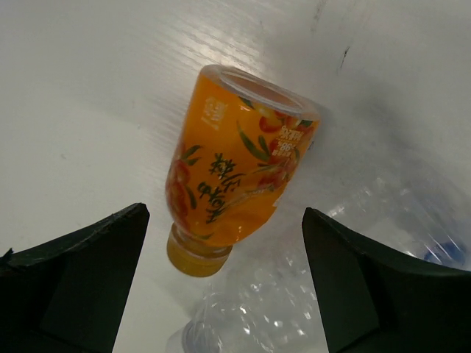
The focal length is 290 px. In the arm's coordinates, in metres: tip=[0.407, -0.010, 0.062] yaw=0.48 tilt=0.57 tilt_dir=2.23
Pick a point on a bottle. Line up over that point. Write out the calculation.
Bottle: at (247, 132)
Spot straight below the gripper: (223, 211)
Gap right in the image: about 0.013 m
Gap up in the image: about 0.043 m
Image right, in the arm's axes = (cos(yaw), sin(yaw)) = (cos(0.48), sin(0.48)) = (0.887, 0.462)
Image up, in the arm's axes = (-sin(yaw), cos(yaw)) = (-0.462, 0.887)
Move = gap right * image right + gap up * image up = 0.013 * (0.887, 0.462) + 0.043 * (-0.462, 0.887) = (-0.008, 0.044) m
Goal = tip + move = (0.407, -0.010) + (-0.008, 0.044) = (0.399, 0.034) m
Length of the move = sqrt((-0.008)^2 + 0.044^2) = 0.045 m
Lined up already (within 0.02 m)? 0.045 >= 0.02, so no
